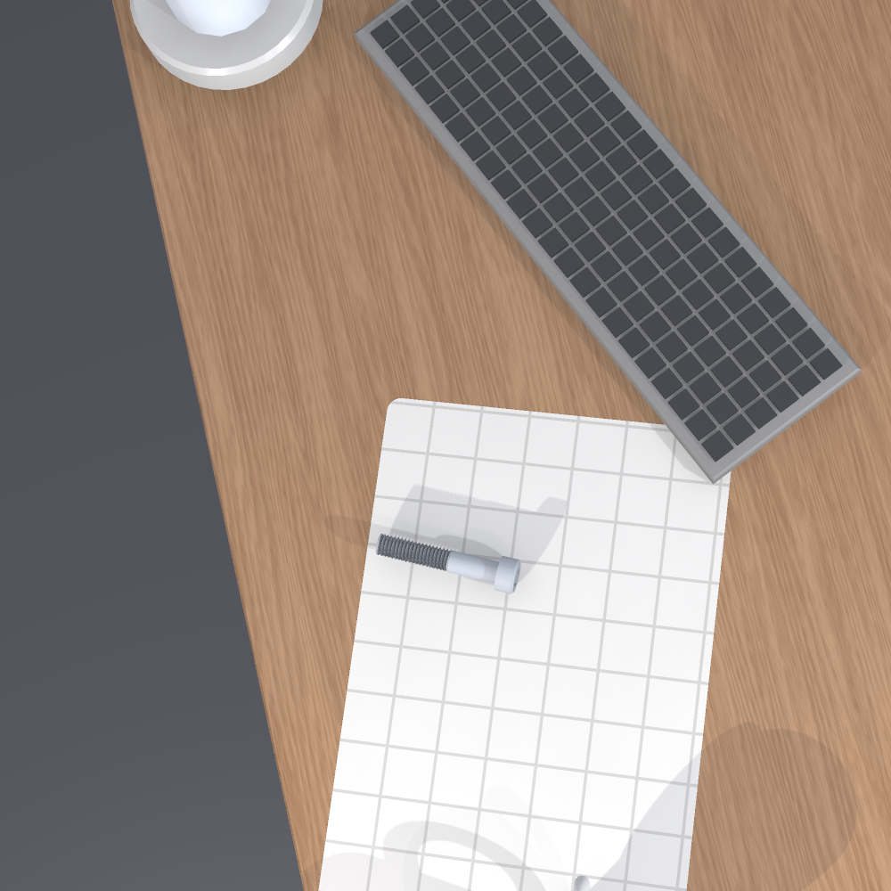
Query: Which sits in front relative to the camera, the keyboard located at (614, 220) or point (158, 427)? Answer in a sentence.
Result: The keyboard located at (614, 220) and point (158, 427) differ in depth, and the closer of them is the keyboard located at (614, 220).
Query: Looking at this photo, is the bolt located at (453, 561) or point (0, 747) farther from where the picture was taken? Answer in a sentence.
Result: Out of the bolt located at (453, 561) and point (0, 747), the one further from the camera is point (0, 747).
Query: What's the depth to point (86, 489), in metres? Answer in a sentence.
Result: From the viewpoint of this photo, point (86, 489) is 2.16 meters away.
Query: Does point (552, 98) fall at a range of less than 0.7 meters from the camera?
Result: no
Query: Tell me the distance between the camera and point (710, 401). (in metres) Answer in a sentence.
Result: The estimated depth of point (710, 401) from the camera is 1.37 meters.
Query: Looking at this photo, what's the depth of point (334, 844), in metres? Tell me briefly.
Result: The photo places point (334, 844) at a depth of 1.35 meters.
